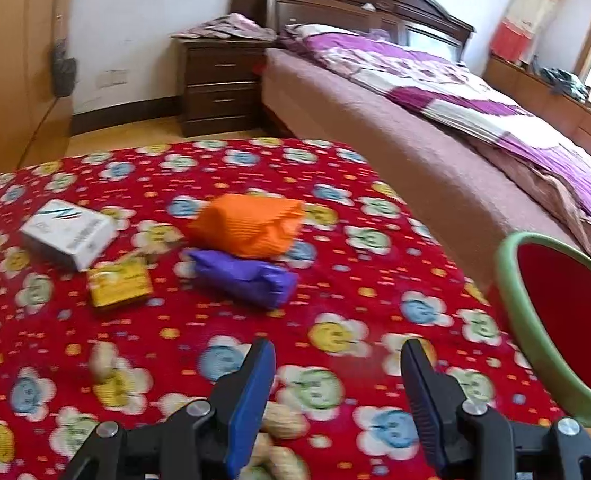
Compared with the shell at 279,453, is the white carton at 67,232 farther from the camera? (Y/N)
Y.

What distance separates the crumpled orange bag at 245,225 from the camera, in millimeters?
Roughly 227 mm.

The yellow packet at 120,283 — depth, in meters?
Roughly 0.199 m.

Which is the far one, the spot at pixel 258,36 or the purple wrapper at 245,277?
The spot at pixel 258,36.

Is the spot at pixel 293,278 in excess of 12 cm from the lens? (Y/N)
Y.

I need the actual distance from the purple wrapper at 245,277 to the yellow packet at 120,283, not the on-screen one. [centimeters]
Roughly 8.9 cm.

